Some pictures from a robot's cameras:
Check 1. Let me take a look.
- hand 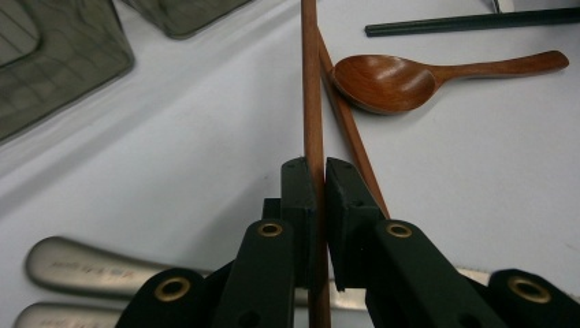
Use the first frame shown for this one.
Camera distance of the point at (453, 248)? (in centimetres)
The camera is 13.5 cm from the point at (453, 248).
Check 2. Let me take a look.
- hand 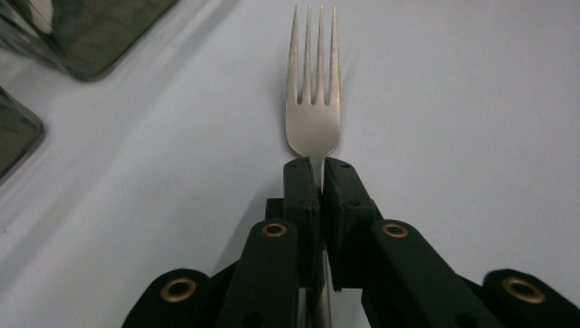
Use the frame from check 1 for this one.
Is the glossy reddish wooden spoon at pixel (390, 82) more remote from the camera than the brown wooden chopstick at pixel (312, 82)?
yes
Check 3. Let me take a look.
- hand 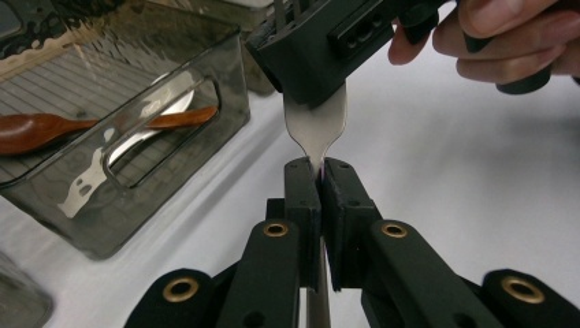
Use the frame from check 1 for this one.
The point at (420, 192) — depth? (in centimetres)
14.8 cm.
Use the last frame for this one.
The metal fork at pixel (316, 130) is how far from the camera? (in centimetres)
About 11.3 cm from the camera.
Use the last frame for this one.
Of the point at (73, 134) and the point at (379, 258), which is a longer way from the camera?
I think the point at (73, 134).
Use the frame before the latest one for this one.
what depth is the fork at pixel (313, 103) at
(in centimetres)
About 12.0 cm.
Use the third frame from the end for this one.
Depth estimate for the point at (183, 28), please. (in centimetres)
Maybe 17.5 cm.
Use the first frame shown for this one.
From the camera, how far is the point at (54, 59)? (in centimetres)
12.7 cm from the camera.
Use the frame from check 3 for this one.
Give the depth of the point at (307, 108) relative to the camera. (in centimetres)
11.6 cm or so.
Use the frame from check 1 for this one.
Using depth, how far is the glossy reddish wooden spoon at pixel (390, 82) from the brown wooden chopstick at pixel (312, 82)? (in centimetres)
It's about 7.2 cm.
